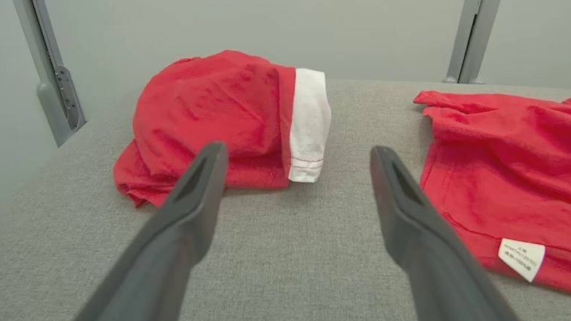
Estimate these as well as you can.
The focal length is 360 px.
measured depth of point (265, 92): 28.4 cm
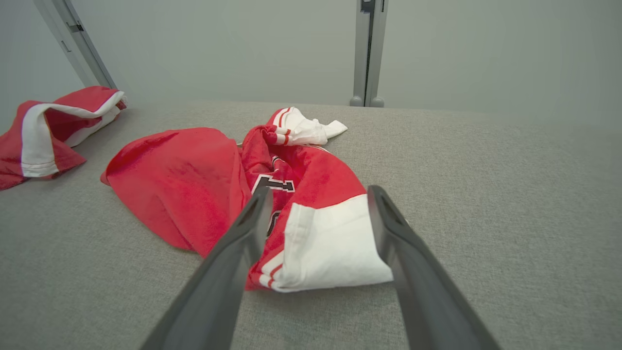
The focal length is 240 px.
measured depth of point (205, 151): 23.4 cm
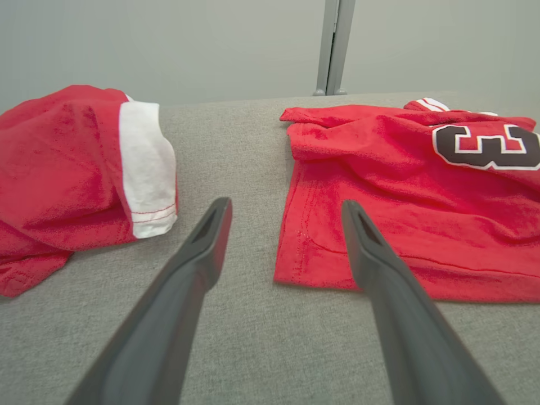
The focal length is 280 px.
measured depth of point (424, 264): 18.6 cm
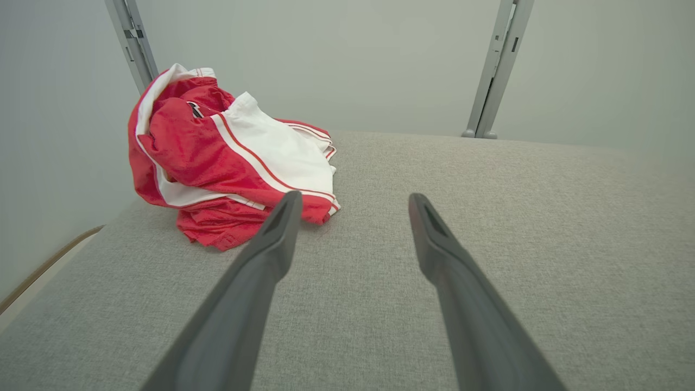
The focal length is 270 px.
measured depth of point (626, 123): 74.5 cm
